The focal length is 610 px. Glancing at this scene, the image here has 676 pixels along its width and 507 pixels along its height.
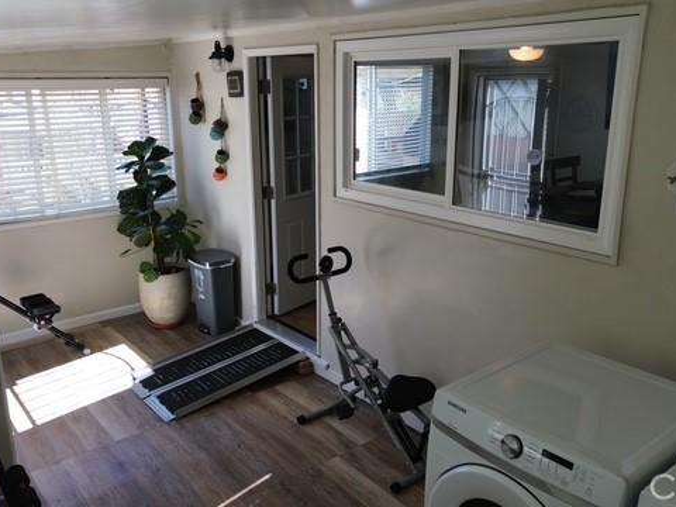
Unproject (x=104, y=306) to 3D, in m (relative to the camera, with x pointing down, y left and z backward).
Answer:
(0.45, 2.00, -5.15)

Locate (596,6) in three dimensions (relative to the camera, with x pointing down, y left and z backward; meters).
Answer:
(-0.93, -0.97, -2.31)

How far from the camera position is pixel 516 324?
2845mm

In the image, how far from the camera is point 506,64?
2.82m

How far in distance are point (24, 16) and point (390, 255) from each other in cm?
216

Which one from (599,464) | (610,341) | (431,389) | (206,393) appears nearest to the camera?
(599,464)

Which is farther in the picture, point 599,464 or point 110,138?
point 110,138

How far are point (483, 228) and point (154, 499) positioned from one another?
208 cm

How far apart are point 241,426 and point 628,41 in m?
2.78

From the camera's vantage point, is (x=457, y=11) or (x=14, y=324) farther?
(x=14, y=324)

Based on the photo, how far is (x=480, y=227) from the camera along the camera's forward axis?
2.94m

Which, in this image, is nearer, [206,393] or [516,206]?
[516,206]

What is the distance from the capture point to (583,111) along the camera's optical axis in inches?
100

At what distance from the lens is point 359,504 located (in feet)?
9.58

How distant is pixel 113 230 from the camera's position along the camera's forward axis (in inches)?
199

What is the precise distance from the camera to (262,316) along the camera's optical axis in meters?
4.78

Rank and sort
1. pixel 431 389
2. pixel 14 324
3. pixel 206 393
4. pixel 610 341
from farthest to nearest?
pixel 14 324
pixel 206 393
pixel 431 389
pixel 610 341

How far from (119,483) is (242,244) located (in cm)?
213

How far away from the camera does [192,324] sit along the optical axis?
5.09 metres

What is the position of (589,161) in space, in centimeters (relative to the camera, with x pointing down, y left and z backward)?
(-39, -105, -256)

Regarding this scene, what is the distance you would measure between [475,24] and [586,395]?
1698 mm

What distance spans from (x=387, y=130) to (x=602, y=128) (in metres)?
1.38

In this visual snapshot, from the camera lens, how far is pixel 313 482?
3.08 m
